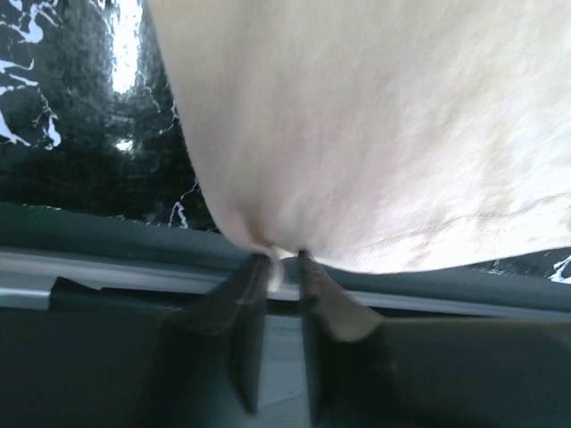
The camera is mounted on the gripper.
Prompt: Which is farther out, pixel (464, 182) or pixel (508, 274)? Reply in plain English.
Response: Pixel (508, 274) is farther.

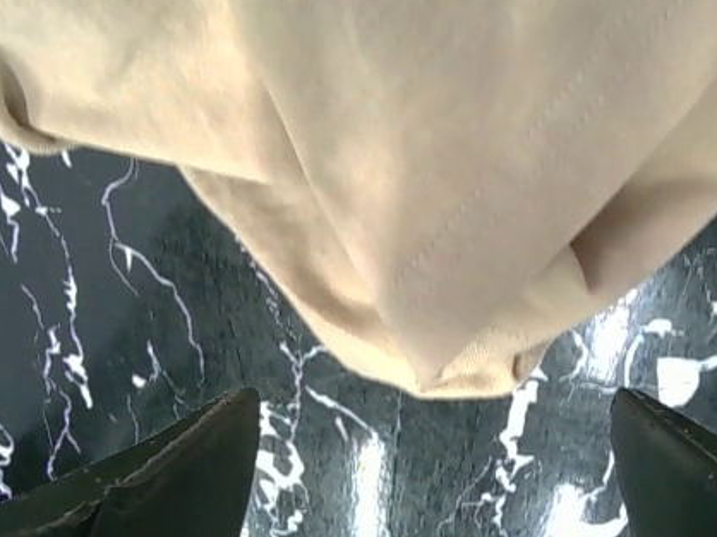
Prompt: Which is farther out, pixel (671, 241) or pixel (107, 381)? Reply in plain English.
Response: Pixel (107, 381) is farther.

